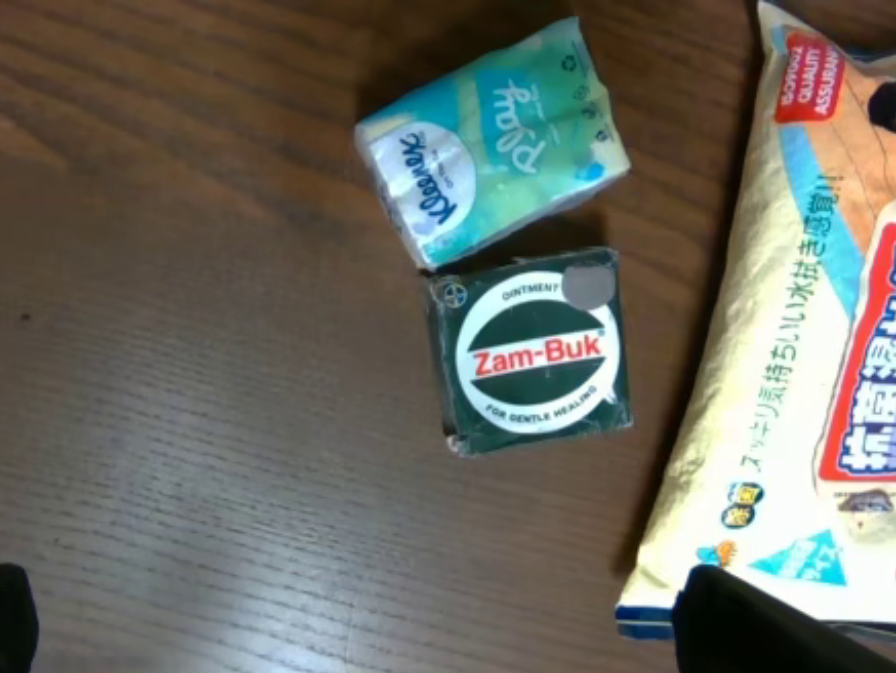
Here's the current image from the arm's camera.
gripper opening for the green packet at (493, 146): 5.1 centimeters
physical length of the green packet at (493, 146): 7.6 centimeters
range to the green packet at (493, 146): 20.3 centimeters
